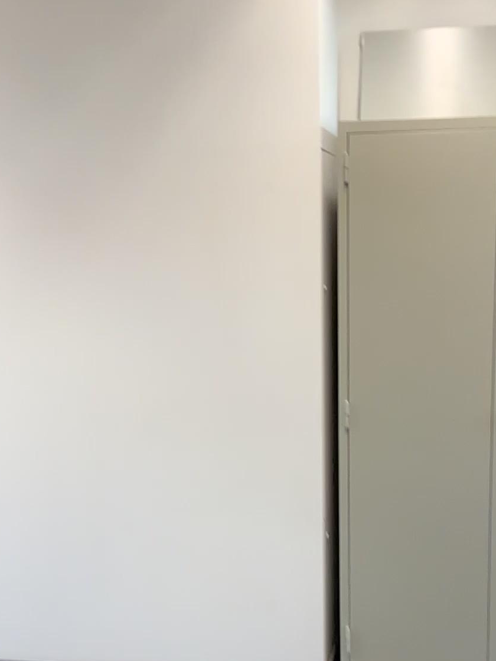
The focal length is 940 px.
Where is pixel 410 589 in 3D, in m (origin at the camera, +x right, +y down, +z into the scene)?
(0.55, 0.87, 3.11)

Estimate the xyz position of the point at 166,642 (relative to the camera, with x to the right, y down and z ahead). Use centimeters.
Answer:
(-29, 112, 336)

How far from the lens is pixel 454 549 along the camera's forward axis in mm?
3062

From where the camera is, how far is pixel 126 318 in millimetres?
3241

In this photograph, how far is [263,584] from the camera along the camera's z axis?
3253mm

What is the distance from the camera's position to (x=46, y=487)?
3380 mm

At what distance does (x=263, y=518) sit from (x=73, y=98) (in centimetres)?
154

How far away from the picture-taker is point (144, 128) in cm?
315

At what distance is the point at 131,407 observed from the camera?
3275mm

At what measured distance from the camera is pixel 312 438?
3159 mm

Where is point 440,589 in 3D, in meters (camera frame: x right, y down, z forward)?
(0.65, 0.87, 3.09)

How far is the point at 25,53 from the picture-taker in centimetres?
321

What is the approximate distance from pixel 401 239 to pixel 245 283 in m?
0.53

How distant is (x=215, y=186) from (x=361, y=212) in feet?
1.61

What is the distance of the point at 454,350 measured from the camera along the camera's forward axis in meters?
2.98
